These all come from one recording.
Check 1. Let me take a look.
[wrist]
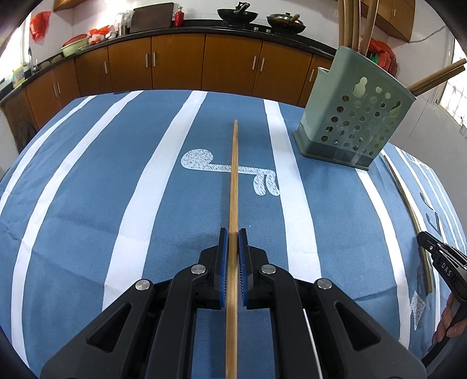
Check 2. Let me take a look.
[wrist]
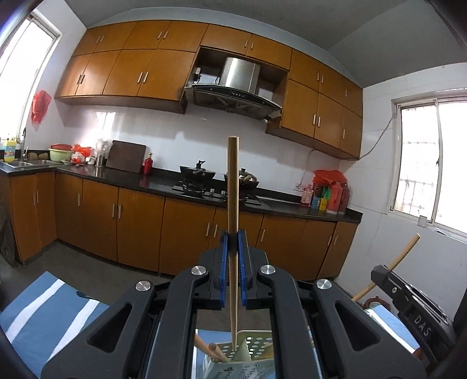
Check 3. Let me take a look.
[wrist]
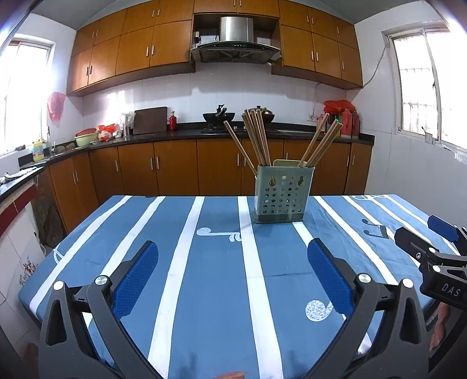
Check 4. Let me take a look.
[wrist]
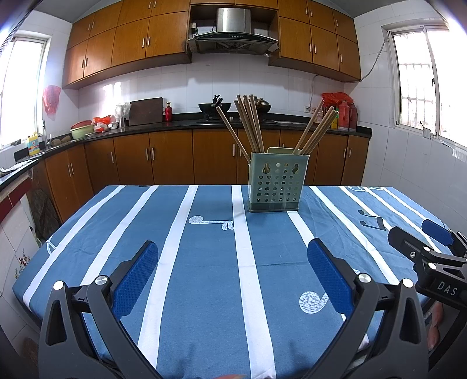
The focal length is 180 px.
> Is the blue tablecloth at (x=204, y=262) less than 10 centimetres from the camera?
no
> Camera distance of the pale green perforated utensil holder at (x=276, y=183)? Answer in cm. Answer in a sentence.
The depth is 40 centimetres.
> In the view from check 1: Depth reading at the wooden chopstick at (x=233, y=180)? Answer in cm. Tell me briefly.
About 16 centimetres from the camera.
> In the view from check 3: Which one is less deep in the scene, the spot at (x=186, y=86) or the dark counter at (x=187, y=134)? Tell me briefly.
The dark counter at (x=187, y=134), I think.
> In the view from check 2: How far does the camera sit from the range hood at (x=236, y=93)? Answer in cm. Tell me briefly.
Around 132 centimetres.
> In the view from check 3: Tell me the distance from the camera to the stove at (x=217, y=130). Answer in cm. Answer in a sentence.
The stove at (x=217, y=130) sits about 155 centimetres away.
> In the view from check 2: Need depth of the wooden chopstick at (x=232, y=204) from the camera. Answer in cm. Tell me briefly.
Estimated at 11 centimetres.
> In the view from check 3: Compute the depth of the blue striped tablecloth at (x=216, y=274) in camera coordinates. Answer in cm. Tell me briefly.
27 centimetres, roughly.
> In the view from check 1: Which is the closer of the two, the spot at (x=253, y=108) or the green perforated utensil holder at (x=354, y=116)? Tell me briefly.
The green perforated utensil holder at (x=354, y=116).
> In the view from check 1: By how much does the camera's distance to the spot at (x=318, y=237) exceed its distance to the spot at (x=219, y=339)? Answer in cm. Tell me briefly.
Around 6 centimetres deeper.
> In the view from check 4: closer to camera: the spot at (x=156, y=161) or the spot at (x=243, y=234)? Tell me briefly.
the spot at (x=243, y=234)
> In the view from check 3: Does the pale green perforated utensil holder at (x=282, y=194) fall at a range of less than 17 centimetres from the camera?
no
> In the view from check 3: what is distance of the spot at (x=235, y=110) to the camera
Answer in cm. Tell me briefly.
Roughly 188 centimetres from the viewpoint.
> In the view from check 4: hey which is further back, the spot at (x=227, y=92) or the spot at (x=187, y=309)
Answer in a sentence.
It would be the spot at (x=227, y=92).
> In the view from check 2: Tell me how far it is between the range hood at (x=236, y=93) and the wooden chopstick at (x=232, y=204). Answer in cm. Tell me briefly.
Roughly 145 centimetres.
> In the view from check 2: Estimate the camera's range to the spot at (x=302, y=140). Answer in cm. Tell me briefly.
Estimated at 178 centimetres.
